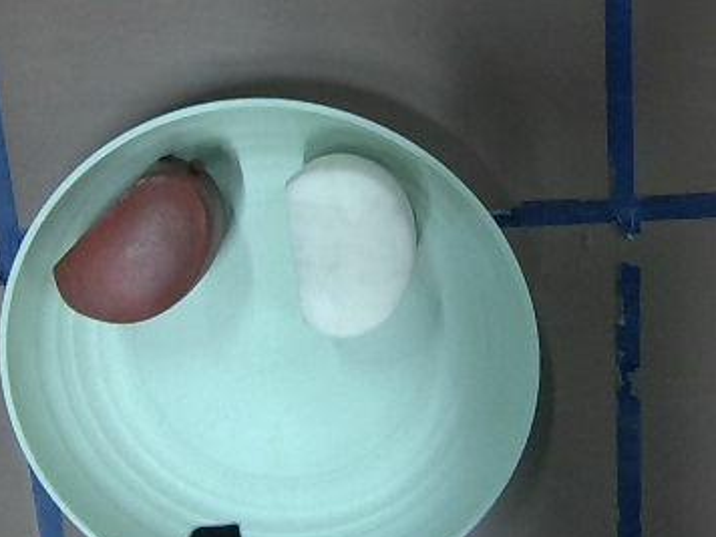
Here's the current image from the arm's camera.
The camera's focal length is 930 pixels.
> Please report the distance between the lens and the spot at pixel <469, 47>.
about 340 mm
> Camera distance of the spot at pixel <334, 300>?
about 325 mm
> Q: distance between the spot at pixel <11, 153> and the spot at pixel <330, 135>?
about 123 mm
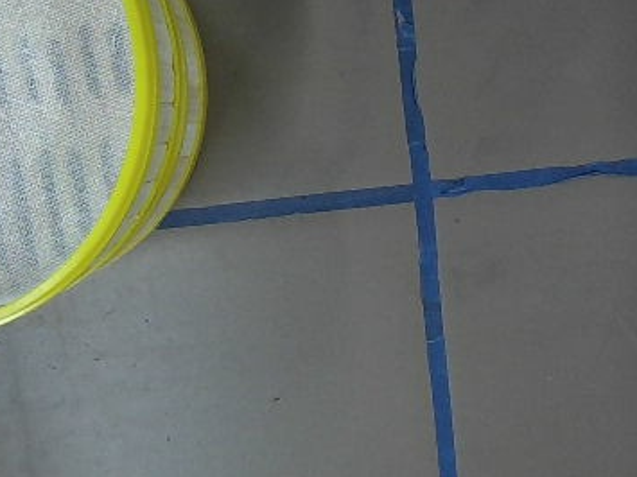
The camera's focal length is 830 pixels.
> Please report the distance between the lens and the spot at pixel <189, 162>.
about 429 mm
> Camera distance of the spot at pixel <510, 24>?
about 436 mm
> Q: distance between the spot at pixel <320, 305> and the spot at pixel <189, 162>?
about 107 mm
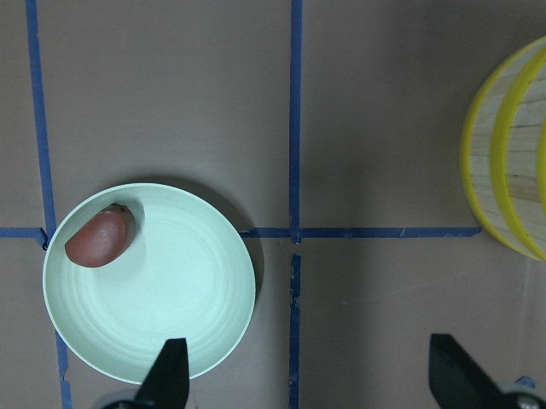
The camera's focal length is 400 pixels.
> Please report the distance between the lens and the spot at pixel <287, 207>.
about 386 mm
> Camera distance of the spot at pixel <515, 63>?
about 341 mm
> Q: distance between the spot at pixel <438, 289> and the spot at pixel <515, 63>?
about 221 mm
